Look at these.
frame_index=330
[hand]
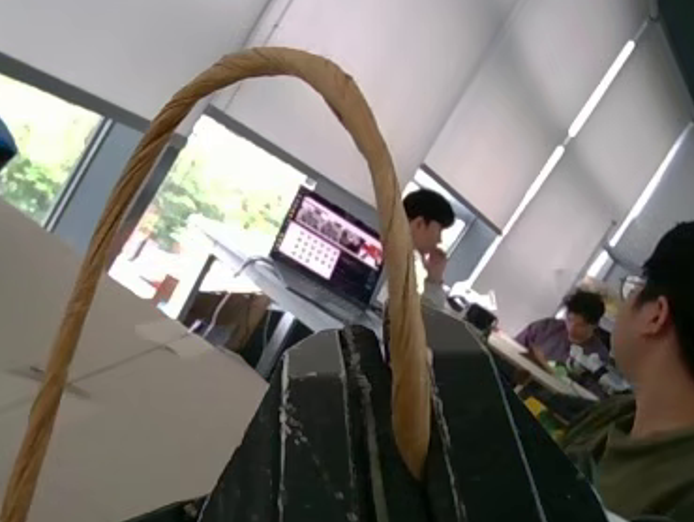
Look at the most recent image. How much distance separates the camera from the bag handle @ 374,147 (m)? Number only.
0.083
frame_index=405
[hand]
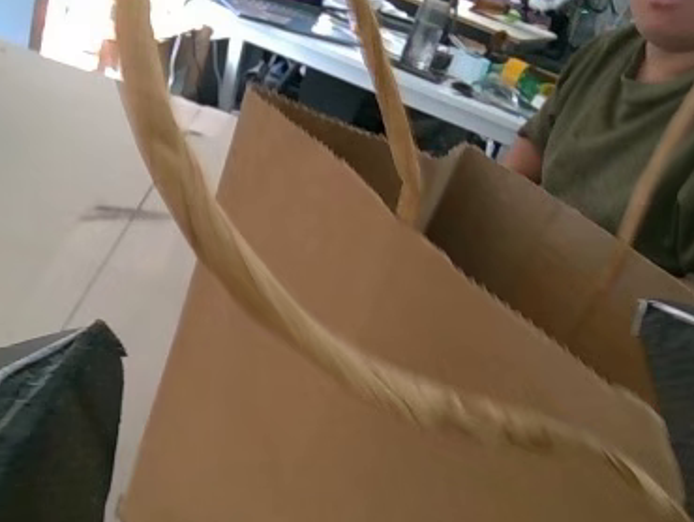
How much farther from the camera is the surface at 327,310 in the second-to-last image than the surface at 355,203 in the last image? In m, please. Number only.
1.279
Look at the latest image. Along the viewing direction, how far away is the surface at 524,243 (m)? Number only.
0.278
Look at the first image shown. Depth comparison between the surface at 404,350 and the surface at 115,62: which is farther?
surface at 115,62
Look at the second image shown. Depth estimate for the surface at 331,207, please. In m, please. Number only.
0.165
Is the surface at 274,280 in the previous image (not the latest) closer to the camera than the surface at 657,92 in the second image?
nope
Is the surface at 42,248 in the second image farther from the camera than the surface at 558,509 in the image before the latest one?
yep
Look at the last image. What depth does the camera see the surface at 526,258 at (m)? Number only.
0.277
